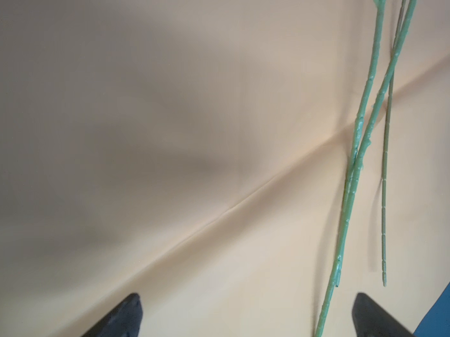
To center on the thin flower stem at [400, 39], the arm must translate right.
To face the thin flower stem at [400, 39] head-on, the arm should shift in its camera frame up.
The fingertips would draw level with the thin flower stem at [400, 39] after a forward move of one hundred seventy-five millimetres.
